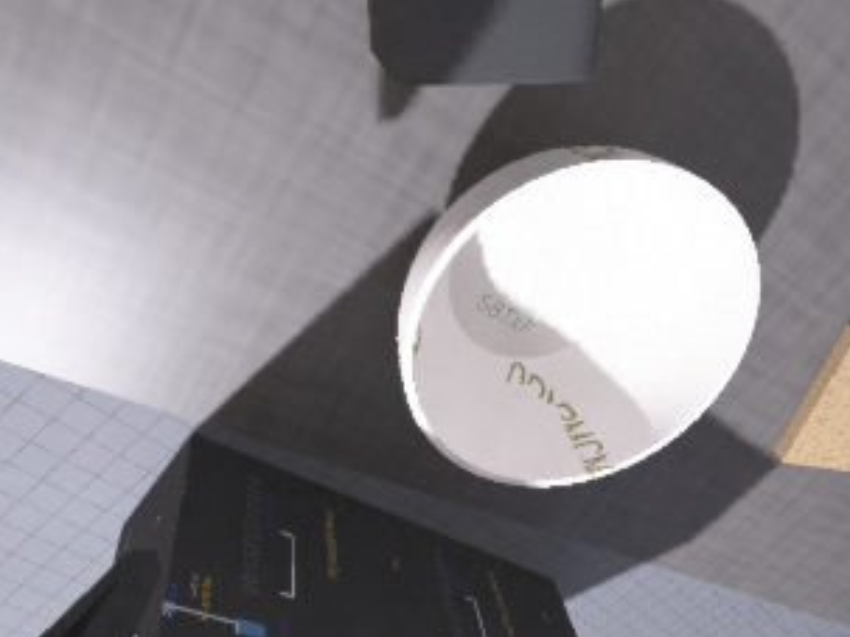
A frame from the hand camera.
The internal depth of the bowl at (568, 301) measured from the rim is 0.03 meters.
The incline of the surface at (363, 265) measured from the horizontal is 0 degrees.
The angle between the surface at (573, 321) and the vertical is 90 degrees.
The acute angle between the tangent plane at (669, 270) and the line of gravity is 38 degrees.
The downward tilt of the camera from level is 59 degrees.
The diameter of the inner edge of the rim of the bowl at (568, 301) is 0.08 meters.
